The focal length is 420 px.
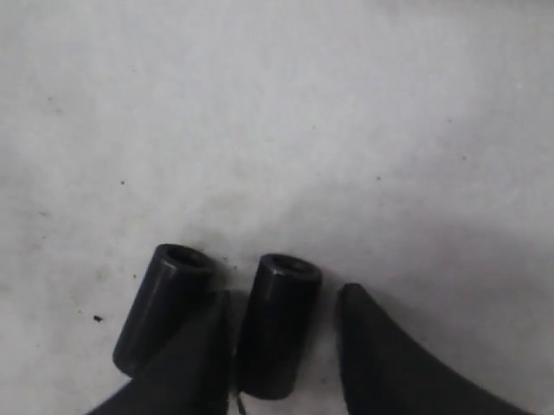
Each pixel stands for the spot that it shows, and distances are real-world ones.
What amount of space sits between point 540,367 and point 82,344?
142 millimetres

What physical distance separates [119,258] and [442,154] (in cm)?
10.4

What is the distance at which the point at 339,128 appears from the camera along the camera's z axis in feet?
0.40

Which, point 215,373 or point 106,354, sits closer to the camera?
point 215,373

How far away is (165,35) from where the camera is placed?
0.422 feet

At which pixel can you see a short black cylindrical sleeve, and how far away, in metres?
[277,347], 0.114 metres

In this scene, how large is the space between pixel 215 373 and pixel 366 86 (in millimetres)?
85

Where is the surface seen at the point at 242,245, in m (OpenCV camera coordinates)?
(-0.012, 0.018, 0.134)

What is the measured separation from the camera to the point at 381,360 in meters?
0.08

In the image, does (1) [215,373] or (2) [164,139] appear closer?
(1) [215,373]

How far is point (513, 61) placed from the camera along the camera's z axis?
0.377ft

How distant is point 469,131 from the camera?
120 mm

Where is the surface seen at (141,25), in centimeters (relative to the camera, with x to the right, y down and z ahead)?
(-4.2, -5.0, 13.0)

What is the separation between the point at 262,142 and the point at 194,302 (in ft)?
0.16

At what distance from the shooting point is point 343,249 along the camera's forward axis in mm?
128

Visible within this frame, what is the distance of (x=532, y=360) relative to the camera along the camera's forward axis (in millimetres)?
122

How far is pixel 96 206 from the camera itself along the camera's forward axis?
0.446ft
